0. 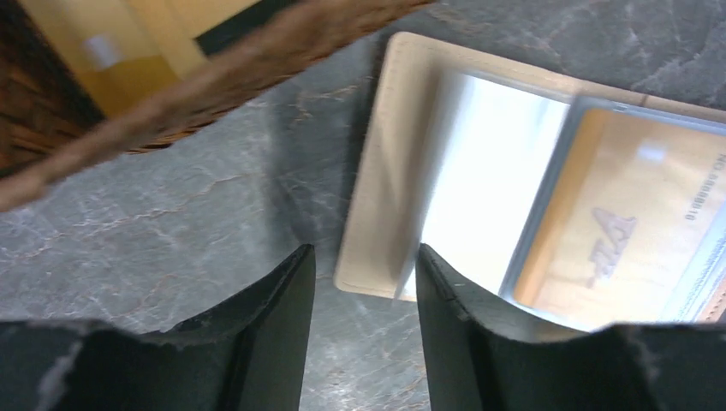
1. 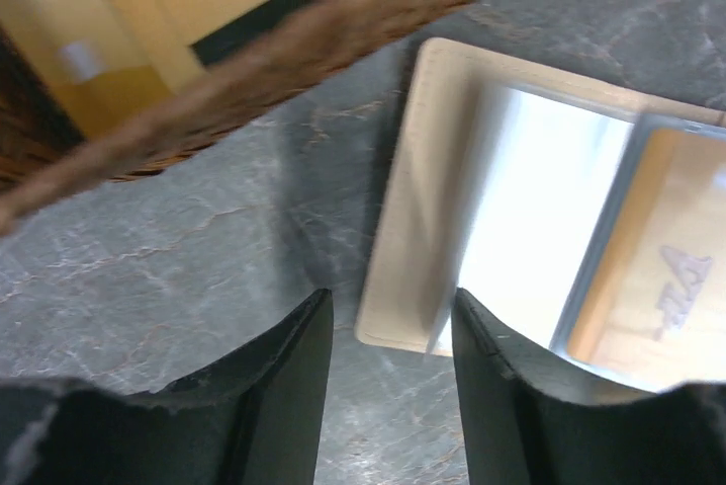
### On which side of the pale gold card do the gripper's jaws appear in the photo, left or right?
left

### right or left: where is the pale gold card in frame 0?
right

